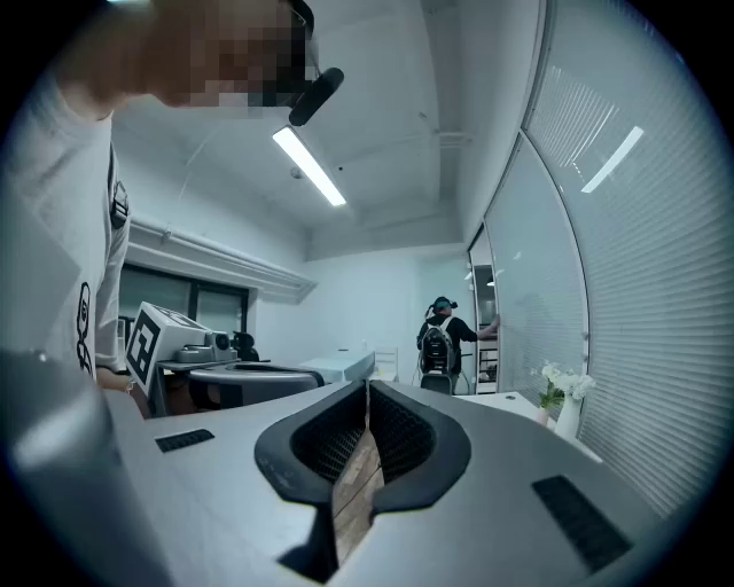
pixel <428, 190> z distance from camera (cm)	251.1
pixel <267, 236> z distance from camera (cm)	259.6
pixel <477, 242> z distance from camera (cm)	212.0
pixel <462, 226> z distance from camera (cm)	244.3
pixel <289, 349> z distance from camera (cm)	300.6
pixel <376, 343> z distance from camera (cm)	273.4
